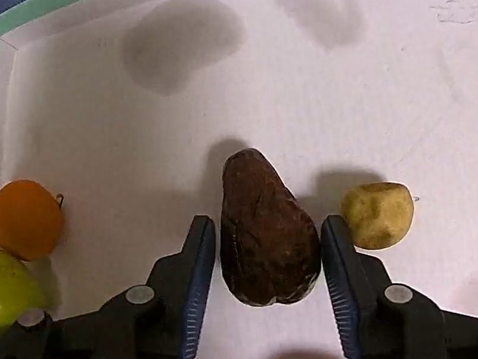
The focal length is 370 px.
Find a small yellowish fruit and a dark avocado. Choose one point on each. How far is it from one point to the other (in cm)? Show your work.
Small yellowish fruit: at (378, 215), depth ≈ 11.1 cm
Dark avocado: at (268, 236), depth ≈ 10.7 cm
Gap in the image plane ≈ 3.5 cm
Depth gap = 11.1 - 10.7 = 0.4 cm
Distance = √(gap in the image plane² + depth gap²) = √(3.5² + 0.4²) = 3.5 cm
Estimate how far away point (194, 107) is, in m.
0.151
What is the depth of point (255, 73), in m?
0.151
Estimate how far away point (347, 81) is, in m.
0.145
